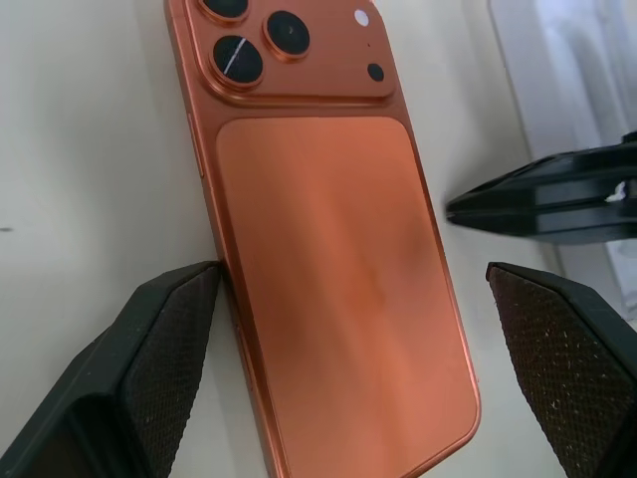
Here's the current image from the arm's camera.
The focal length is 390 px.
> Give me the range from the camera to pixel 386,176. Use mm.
Somewhere near 122 millimetres.
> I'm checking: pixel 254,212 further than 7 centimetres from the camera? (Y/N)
Y.
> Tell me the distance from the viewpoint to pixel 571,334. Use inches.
2.7 inches, roughly.
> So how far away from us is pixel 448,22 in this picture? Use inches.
The depth is 7.2 inches.
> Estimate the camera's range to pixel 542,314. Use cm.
7.7 centimetres from the camera.
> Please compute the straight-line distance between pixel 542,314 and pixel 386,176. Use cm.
It comes to 6.1 centimetres.
